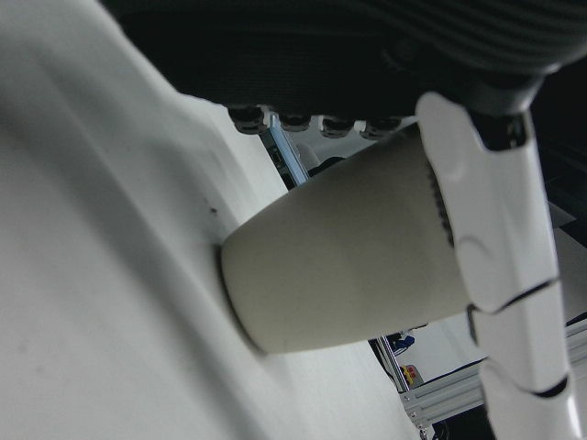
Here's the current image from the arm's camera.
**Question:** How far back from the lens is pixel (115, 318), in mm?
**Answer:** 93 millimetres from the camera.

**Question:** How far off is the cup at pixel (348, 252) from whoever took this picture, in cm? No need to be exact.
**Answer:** I'd say 14 centimetres.

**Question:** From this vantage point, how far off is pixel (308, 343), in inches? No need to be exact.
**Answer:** It's about 6 inches away.

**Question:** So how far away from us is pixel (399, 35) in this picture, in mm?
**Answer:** Estimated at 73 millimetres.

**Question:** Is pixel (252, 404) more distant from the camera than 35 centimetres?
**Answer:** no

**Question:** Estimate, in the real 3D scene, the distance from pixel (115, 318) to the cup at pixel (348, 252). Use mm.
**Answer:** Estimated: 73 millimetres.

